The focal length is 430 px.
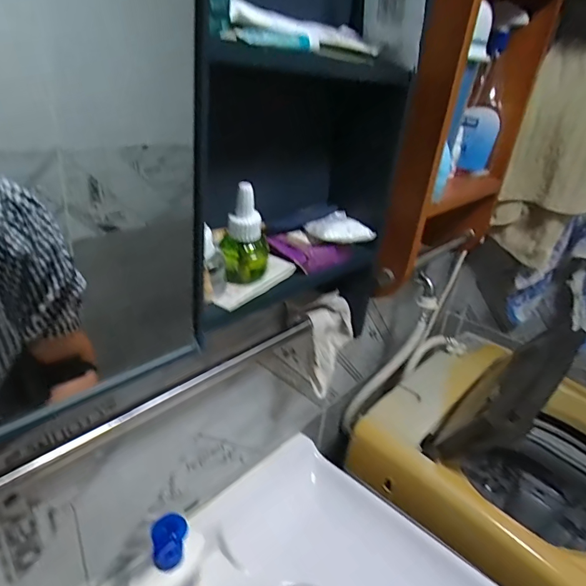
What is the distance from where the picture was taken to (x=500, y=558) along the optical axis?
0.642 meters

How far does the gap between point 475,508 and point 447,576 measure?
0.351 feet

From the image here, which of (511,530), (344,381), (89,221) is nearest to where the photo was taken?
(511,530)

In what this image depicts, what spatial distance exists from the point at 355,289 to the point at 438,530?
0.455 metres

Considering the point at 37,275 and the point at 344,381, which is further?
the point at 344,381

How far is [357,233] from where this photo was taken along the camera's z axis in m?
0.453

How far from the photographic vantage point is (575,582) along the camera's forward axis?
0.579 metres

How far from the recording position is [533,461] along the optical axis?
1.049m

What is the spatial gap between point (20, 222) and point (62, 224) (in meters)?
0.914

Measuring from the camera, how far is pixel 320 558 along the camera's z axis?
635mm

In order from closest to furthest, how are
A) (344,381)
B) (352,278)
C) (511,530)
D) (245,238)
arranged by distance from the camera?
1. (245,238)
2. (352,278)
3. (511,530)
4. (344,381)

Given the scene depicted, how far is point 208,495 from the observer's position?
622 millimetres

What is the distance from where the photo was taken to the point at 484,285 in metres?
1.112

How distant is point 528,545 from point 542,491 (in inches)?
22.10

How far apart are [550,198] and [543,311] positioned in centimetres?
30.0

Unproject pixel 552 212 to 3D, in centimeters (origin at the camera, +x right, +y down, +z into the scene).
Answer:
(54.4, -16.8, 89.1)

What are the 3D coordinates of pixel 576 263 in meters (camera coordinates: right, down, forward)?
(0.620, -0.064, 0.931)

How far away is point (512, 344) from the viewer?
114.7 centimetres

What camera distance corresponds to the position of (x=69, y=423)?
392 millimetres

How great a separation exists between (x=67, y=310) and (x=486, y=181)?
2.155 feet

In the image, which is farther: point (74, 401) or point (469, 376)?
point (469, 376)

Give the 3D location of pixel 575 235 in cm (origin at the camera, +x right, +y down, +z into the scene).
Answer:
(61.4, -12.4, 92.5)

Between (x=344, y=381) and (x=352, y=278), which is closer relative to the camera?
(x=352, y=278)
